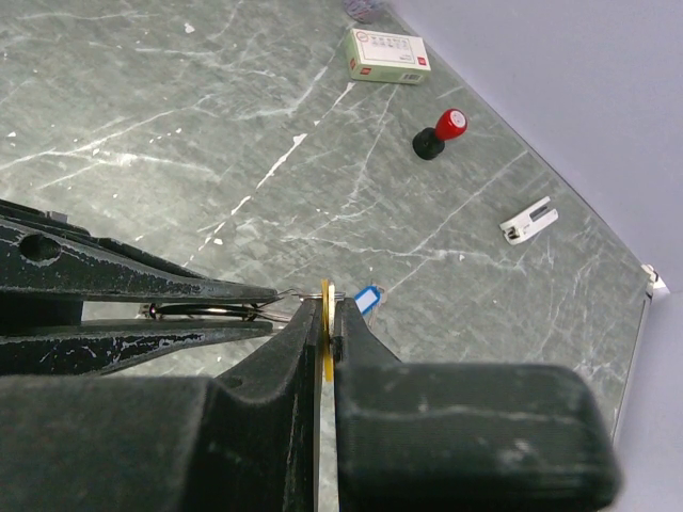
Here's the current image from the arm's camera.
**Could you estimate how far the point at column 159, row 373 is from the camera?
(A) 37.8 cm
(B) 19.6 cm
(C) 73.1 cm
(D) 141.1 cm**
A

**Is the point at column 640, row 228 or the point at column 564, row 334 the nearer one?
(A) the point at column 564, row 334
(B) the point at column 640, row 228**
A

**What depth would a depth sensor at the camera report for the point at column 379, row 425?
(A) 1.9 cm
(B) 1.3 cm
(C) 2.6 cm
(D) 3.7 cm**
D

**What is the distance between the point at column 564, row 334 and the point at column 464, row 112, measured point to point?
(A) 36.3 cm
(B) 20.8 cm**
A

